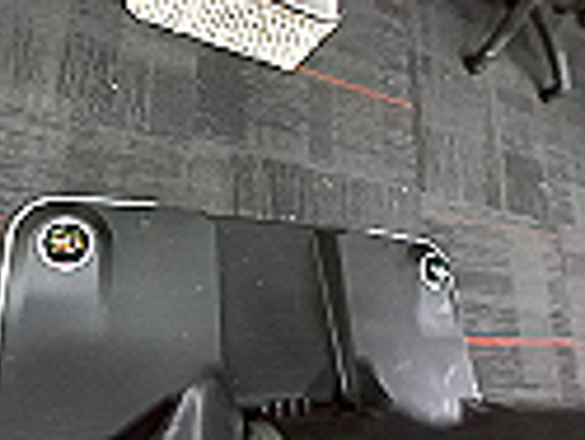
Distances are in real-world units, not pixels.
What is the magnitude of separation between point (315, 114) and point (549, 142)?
99.8 cm

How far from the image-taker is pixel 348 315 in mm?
598

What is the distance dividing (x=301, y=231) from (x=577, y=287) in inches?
49.27

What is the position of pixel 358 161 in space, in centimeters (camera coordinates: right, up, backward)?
(15.8, 14.4, -106.2)

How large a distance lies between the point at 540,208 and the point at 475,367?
62.1 cm

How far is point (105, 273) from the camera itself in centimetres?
43.7

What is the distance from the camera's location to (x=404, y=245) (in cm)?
68.9

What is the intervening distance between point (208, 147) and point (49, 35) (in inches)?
13.62

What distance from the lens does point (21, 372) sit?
37.3cm

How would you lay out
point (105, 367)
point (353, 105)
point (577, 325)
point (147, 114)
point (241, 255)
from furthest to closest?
point (577, 325) → point (353, 105) → point (147, 114) → point (241, 255) → point (105, 367)

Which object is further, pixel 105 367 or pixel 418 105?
pixel 418 105

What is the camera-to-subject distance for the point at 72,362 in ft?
1.300

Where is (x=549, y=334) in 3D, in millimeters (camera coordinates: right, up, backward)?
(764, -345, -1328)

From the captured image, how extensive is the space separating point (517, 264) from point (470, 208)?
0.237 meters

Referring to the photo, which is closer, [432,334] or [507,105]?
[432,334]

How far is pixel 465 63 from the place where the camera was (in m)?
1.395

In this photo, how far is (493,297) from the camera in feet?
4.018

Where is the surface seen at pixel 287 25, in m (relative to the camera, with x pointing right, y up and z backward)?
(-0.011, 0.388, -0.851)

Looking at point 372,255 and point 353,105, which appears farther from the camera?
point 353,105

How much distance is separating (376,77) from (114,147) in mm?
733

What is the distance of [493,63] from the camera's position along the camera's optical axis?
1.482 m

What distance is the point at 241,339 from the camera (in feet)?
1.734

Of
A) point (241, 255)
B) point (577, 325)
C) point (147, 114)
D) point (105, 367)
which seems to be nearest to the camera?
point (105, 367)
